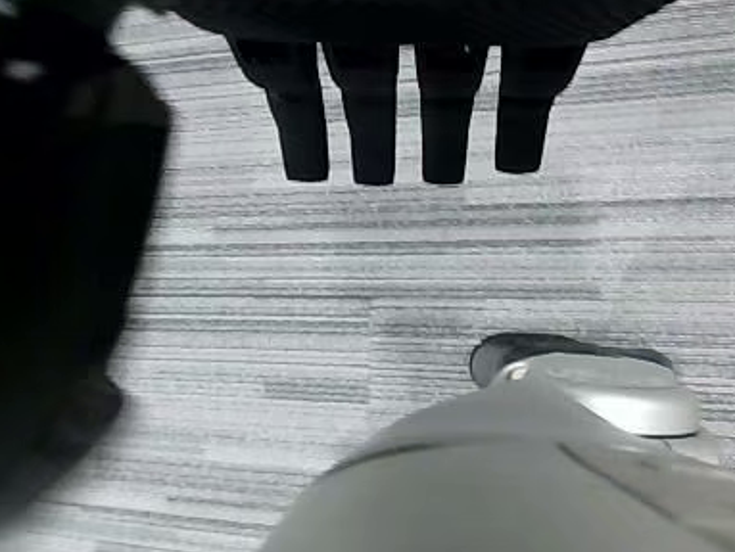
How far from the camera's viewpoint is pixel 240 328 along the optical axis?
28.77 inches

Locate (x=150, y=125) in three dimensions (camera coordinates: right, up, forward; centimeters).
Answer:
(-3.2, 2.2, 8.5)

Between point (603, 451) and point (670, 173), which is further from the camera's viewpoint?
point (670, 173)

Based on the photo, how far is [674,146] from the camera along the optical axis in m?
0.57

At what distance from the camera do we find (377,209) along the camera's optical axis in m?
0.67

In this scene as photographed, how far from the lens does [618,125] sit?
22.99 inches

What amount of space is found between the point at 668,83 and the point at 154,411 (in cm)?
71.8

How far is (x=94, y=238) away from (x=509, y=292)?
0.56 metres

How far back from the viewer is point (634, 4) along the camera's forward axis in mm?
65

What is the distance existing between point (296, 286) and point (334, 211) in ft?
0.33

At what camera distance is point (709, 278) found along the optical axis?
0.56 metres

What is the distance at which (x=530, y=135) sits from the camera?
149mm

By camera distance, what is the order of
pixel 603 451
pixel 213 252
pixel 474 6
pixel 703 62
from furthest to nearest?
pixel 213 252 > pixel 703 62 > pixel 603 451 > pixel 474 6

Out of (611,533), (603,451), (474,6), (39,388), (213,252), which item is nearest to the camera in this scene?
(474,6)

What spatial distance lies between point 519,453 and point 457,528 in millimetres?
35

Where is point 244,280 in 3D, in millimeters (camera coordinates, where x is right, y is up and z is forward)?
(-152, -5, 732)

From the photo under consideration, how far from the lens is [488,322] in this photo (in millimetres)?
624

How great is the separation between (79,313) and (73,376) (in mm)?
11

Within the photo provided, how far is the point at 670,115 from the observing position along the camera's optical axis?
0.57 m

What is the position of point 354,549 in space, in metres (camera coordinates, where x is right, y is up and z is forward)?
(-0.003, -0.055, 0.120)

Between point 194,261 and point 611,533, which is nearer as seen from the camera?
point 611,533

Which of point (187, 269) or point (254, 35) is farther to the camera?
point (187, 269)

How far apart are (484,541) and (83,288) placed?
87 millimetres
